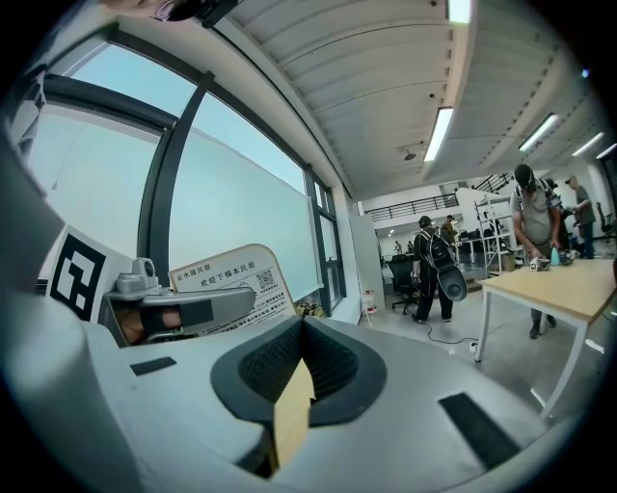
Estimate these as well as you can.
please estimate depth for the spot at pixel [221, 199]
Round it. 3 feet
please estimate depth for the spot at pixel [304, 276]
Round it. 5 feet
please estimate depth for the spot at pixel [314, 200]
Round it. 7 feet
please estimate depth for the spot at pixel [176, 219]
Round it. 2 feet
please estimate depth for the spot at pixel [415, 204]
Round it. 16 feet
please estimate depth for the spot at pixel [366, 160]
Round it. 8 feet
